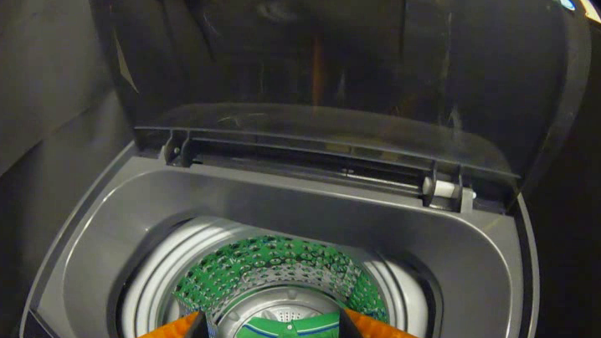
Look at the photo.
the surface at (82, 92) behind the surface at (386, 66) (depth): 20.1 centimetres
